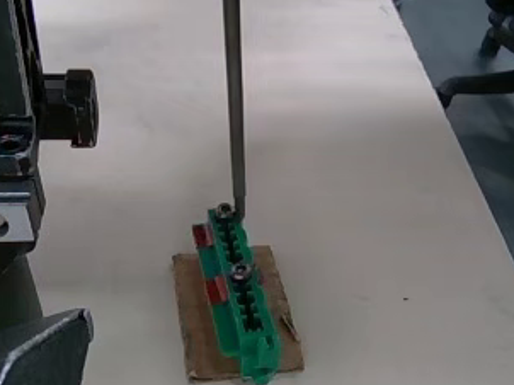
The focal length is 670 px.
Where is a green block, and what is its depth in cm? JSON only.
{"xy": [245, 333], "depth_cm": 14.8}
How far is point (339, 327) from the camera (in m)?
0.168
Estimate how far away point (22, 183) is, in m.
0.109
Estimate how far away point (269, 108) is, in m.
0.229
